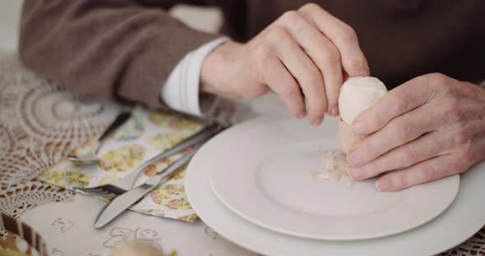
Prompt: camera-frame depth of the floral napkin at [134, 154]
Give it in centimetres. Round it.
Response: 64 centimetres

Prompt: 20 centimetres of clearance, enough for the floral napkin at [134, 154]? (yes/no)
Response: yes

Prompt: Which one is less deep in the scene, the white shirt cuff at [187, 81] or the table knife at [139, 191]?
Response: the table knife

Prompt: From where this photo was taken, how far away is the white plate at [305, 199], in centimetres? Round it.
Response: 53 centimetres

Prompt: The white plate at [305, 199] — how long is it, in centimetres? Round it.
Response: 19 centimetres

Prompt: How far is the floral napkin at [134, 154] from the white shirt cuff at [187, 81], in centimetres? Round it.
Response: 10 centimetres

